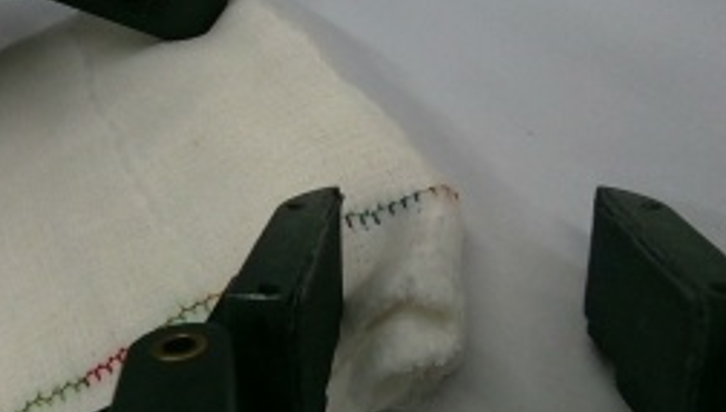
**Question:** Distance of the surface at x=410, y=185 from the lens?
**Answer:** 10.1cm

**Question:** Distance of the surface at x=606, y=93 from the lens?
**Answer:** 12.7cm

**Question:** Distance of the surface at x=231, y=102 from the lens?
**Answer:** 13.8cm

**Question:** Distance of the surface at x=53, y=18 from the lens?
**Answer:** 20.1cm

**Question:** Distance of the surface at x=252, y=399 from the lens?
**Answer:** 7.0cm

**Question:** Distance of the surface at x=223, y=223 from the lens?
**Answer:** 11.4cm

